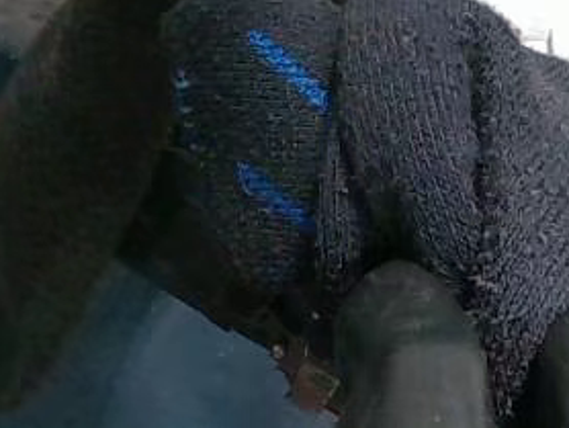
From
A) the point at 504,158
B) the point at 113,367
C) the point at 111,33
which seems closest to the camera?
the point at 504,158

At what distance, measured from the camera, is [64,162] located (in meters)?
0.170

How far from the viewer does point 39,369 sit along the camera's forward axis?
0.210m

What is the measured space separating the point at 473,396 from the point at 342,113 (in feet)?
0.133

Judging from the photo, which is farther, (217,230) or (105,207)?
(105,207)

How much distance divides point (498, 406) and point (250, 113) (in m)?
0.046

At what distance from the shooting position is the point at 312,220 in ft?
0.320

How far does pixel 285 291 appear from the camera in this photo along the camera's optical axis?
0.100 metres

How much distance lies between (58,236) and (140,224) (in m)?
0.019

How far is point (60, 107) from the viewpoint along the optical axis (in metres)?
0.164

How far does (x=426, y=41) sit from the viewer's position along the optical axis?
9.8 centimetres

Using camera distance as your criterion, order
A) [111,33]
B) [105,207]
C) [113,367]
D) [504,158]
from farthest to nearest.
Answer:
1. [113,367]
2. [105,207]
3. [111,33]
4. [504,158]

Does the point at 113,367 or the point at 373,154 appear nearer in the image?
the point at 373,154

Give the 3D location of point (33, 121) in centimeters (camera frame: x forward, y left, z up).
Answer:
(17.0, 4.8, 1.8)

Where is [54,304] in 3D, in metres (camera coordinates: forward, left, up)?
(0.190, 0.049, -0.020)

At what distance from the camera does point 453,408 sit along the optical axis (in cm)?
6.5

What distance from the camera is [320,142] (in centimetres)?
9.8

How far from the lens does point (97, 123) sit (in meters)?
0.160

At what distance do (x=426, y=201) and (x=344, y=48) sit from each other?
2.3 centimetres

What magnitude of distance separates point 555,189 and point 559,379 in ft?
0.080

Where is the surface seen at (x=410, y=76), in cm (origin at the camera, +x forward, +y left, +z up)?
(9.6, -1.5, 1.6)
